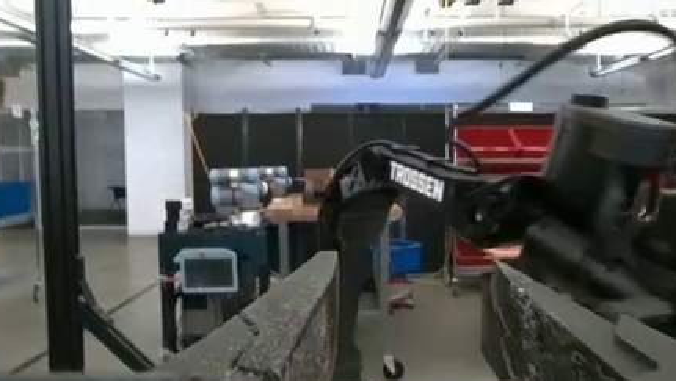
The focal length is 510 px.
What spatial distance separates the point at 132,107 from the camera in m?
5.094

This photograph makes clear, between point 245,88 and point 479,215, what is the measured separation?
492.0cm

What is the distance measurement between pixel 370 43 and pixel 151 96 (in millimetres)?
2233

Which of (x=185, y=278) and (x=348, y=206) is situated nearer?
(x=348, y=206)

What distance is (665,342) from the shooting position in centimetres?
6.4

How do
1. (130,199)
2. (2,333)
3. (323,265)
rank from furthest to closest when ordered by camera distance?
(130,199)
(2,333)
(323,265)

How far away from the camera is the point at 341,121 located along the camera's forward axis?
4380 mm

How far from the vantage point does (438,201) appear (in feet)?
1.466

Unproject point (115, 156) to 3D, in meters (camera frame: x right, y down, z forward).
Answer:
(-2.231, -0.348, 5.167)

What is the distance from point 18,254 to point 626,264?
5960 millimetres

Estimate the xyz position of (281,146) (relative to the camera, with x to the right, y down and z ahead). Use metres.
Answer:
(-0.483, -0.379, 4.393)

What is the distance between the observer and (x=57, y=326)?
0.695 metres

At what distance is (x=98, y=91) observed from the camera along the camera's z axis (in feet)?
16.909

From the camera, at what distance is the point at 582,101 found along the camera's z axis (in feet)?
1.116

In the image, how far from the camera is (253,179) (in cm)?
273.2

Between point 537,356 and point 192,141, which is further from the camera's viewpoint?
point 192,141

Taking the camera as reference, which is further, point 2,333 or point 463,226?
point 2,333

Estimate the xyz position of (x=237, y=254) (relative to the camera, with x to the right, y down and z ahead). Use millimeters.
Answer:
(-518, 332, 2657)

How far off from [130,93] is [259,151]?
1.675 meters

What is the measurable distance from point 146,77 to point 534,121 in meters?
3.670

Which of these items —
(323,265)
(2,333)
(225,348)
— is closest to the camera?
(225,348)

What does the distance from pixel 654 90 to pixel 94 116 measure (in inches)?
214.63

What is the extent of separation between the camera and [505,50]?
4.812 m
